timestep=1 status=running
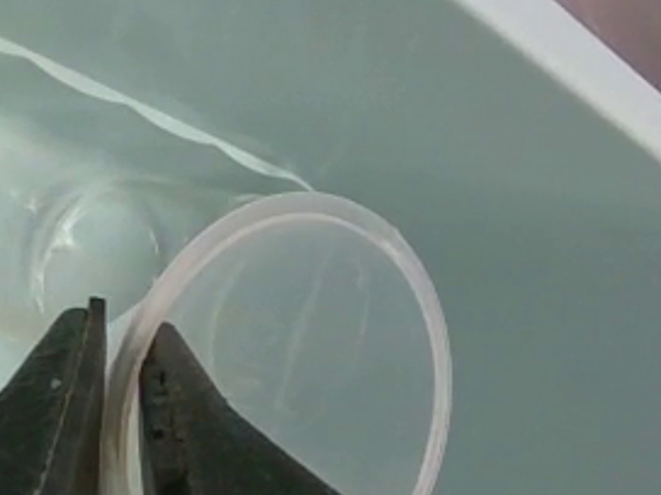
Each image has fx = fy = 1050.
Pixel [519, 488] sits 25.5 cm from the camera.
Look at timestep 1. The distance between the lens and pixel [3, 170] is 25.8 cm.
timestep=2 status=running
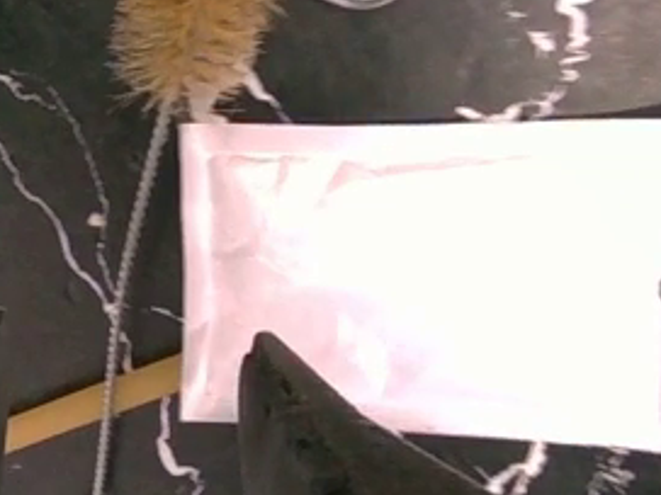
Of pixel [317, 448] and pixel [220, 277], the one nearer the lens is pixel [317, 448].
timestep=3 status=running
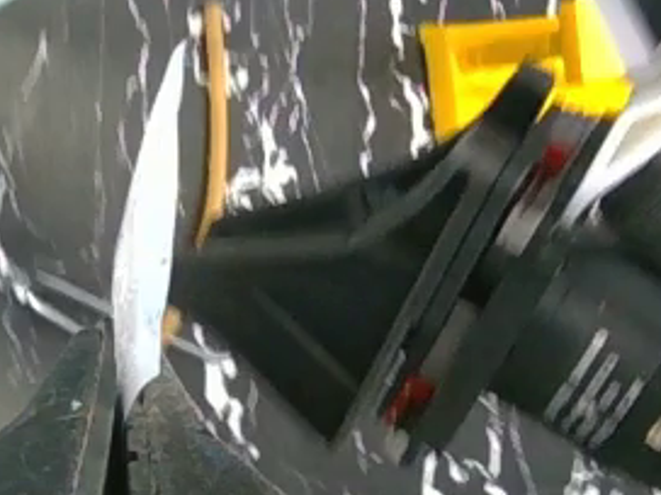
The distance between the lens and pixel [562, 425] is 28.8 cm.
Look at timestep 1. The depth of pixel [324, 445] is 18.1 cm.
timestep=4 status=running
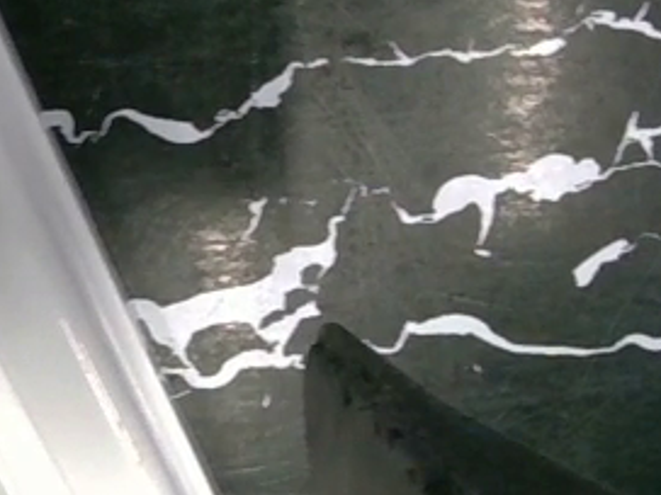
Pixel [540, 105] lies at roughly 18.1 cm from the camera.
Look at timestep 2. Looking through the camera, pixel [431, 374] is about 20.8 cm away.
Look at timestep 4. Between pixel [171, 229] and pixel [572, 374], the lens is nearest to pixel [171, 229].
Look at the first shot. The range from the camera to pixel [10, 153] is 25.8 cm.
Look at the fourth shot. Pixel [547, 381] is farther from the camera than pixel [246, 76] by 4.0 cm.
